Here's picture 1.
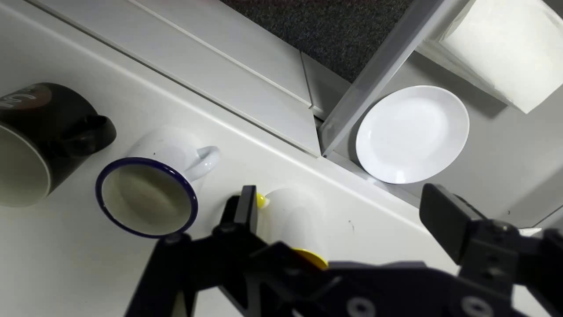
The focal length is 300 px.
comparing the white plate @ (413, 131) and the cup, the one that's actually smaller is the cup.
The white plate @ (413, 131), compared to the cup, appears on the right side in the image.
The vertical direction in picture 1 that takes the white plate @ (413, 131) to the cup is down.
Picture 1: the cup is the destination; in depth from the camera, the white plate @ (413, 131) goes closer
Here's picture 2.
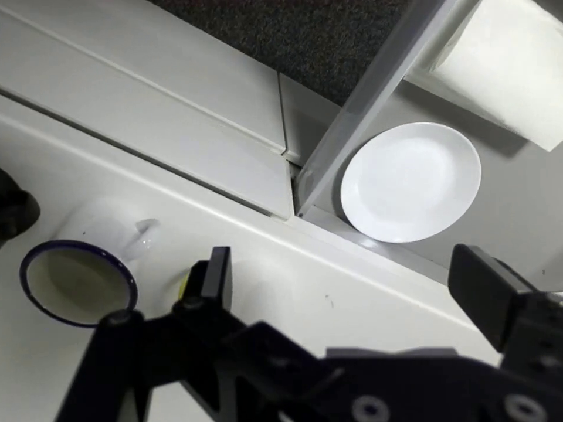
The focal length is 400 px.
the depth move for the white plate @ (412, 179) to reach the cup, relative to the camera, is closer
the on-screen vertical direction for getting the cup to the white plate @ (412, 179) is up
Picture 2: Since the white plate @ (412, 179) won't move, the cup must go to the right in the image to meet it.
